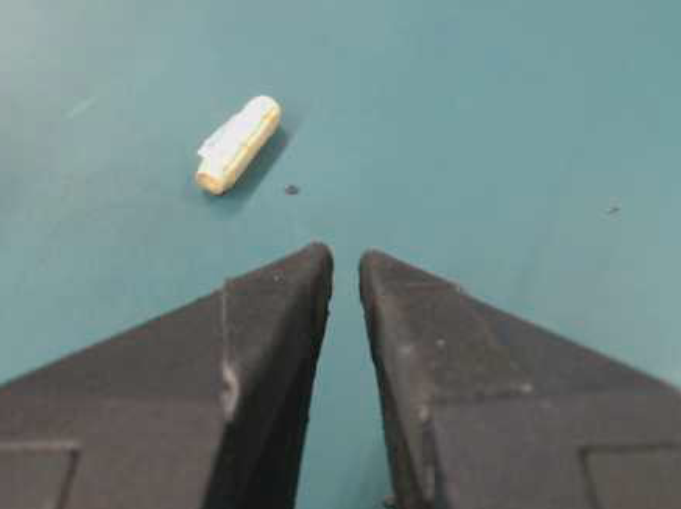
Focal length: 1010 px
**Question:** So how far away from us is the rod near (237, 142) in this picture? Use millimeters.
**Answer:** Approx. 222 millimeters.

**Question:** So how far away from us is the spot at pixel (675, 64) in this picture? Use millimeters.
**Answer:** Approx. 266 millimeters.

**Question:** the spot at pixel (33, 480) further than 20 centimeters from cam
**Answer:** No.

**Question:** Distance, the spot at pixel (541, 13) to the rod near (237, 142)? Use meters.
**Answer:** Approx. 0.097 meters.

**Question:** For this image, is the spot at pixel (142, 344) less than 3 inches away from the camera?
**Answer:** No.

